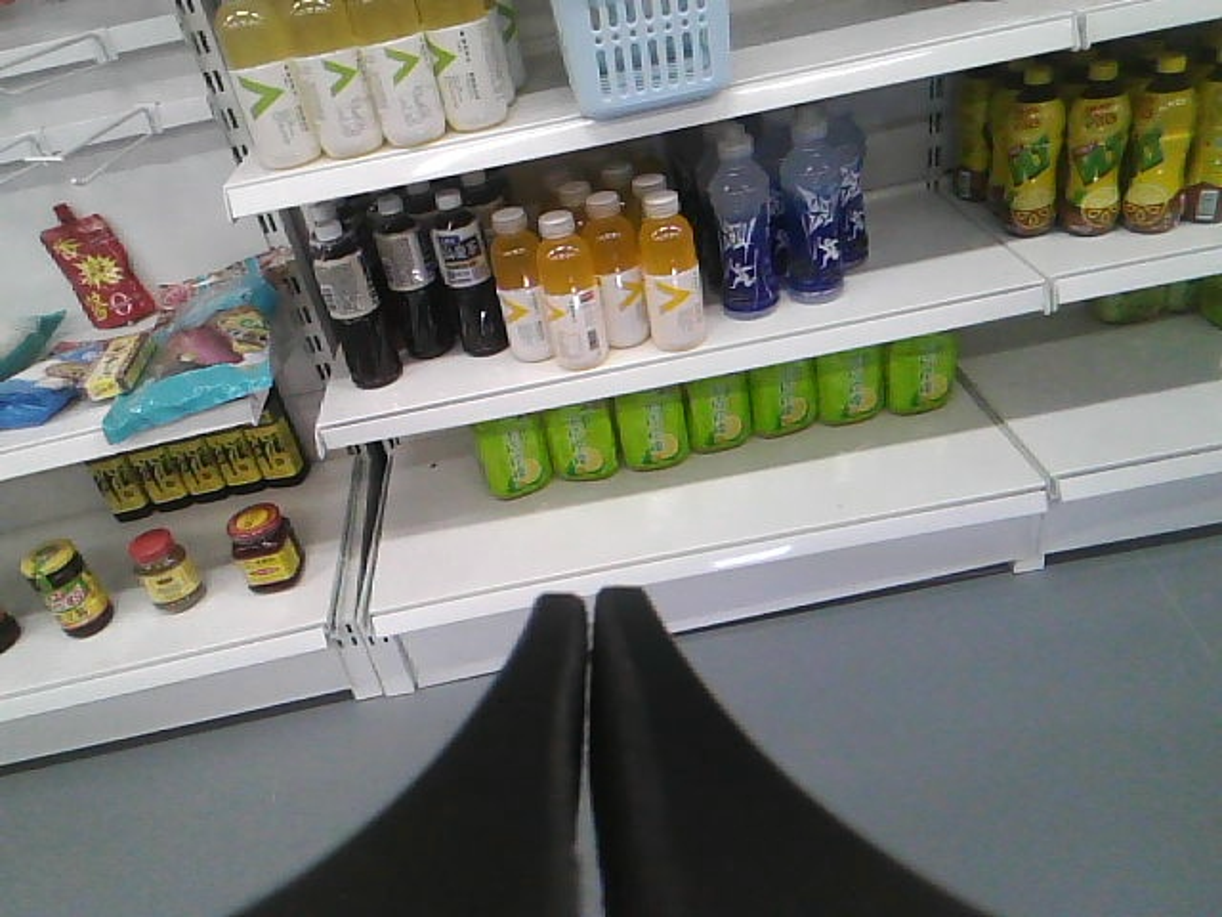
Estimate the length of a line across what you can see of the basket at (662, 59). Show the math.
Real span ≈ 16.0 cm
Edges: (564, 59), (728, 59)
Apparent span = 728 - 564 = 164 px
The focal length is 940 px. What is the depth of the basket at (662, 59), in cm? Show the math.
Distance from the camera = focal length * real span / apparent span = 940 * 16.0 / 164 = 91.7 cm
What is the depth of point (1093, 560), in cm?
129.7
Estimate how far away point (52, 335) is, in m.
1.356
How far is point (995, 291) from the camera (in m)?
1.130
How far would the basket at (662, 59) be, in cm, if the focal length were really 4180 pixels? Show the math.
Distance from the camera = focal length * real span / apparent span = 4180 * 16.0 / 164 = 407.8 cm
